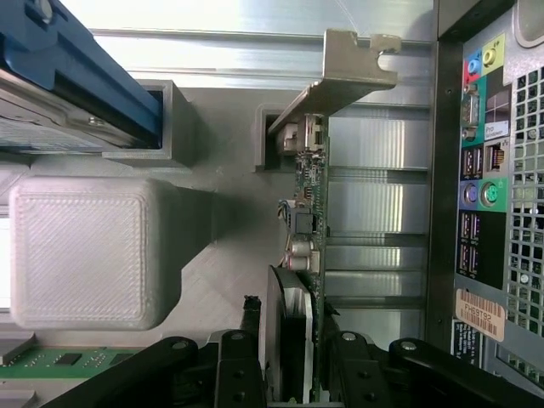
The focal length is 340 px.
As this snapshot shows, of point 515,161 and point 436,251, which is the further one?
point 436,251

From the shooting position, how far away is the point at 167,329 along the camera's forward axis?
20.1 centimetres

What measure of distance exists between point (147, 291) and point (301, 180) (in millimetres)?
96

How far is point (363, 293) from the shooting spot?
0.690 feet

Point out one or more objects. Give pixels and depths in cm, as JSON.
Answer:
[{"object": "silvery end bracket", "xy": [345, 76], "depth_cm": 8.1}, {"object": "gpu", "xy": [307, 200], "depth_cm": 13.8}]

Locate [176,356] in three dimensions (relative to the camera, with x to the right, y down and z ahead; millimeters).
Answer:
(-26, 41, 92)

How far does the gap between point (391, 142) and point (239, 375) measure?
171 mm

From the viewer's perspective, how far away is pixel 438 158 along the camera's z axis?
19.2 centimetres

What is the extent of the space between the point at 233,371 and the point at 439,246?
15.5 cm

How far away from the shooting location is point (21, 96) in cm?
8.5

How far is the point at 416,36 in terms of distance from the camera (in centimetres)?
20.6

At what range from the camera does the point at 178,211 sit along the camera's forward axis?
72 mm

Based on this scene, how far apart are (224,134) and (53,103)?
113 millimetres

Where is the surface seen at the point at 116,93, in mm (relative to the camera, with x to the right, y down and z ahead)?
(-54, -40, 116)

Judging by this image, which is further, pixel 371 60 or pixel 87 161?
pixel 87 161

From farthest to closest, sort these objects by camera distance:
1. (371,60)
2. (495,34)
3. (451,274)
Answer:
(451,274) > (495,34) > (371,60)

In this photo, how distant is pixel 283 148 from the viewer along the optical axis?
14.8 cm

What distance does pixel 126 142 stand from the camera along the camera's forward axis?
150 mm
